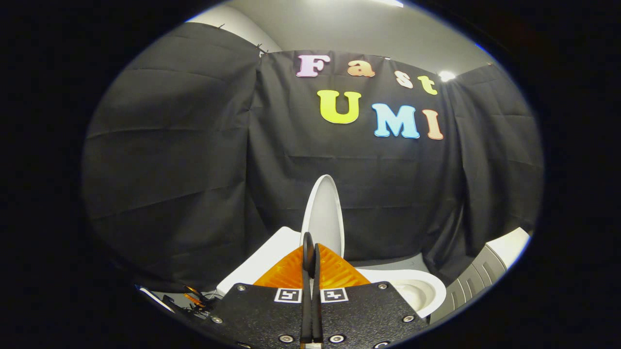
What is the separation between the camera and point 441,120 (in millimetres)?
1022

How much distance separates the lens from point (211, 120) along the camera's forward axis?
0.704m

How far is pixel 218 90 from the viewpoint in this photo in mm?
698

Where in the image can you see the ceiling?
(339, 24)

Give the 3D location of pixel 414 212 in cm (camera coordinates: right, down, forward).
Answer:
(77.6, 28.1, 106.8)

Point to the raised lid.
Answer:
(324, 213)

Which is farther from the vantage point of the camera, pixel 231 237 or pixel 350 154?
pixel 350 154

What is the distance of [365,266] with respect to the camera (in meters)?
1.047

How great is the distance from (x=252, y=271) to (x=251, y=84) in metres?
1.381

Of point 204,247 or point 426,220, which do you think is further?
point 426,220

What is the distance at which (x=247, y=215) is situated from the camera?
1.009 meters

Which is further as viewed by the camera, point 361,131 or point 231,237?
point 361,131

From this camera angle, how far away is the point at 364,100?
1.098 metres

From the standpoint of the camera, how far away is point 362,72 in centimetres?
109.0

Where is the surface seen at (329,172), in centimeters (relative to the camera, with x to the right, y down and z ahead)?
(9.6, -7.2, 111.2)

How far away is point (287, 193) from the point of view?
109.5cm

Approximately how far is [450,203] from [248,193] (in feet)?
5.298

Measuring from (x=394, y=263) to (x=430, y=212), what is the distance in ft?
1.851

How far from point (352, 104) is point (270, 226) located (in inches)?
49.79
